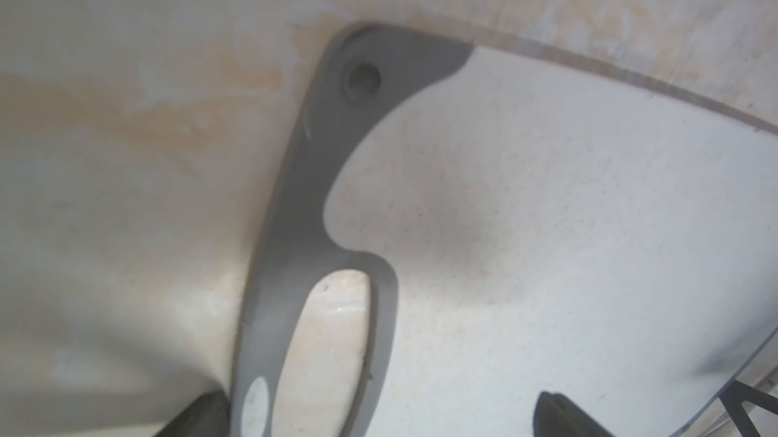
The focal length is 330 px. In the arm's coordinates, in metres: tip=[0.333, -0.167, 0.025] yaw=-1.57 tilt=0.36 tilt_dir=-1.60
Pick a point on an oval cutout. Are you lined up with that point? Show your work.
Oval cutout: pixel (319, 379)
Spot straight below the gripper: (358, 373)
Gap right in the image: about -0.012 m
Gap up in the image: about 0.002 m
Image right, in the arm's axes = (cos(yaw), sin(yaw)) = (cos(-1.57), sin(-1.57)) = (0.001, -1.000)
Image up, in the arm's axes = (-sin(yaw), cos(yaw)) = (1.000, 0.001)
Move = gap right * image right + gap up * image up = -0.012 * (0.001, -1.000) + 0.002 * (1.000, 0.001) = (0.002, 0.012) m
New position = tip + move = (0.333, -0.167) + (0.002, 0.012) = (0.335, -0.155) m
Distance to move = sqrt(0.002^2 + 0.012^2) = 0.012 m
Lined up (within 0.02 m)? 0.012 < 0.02, so yes
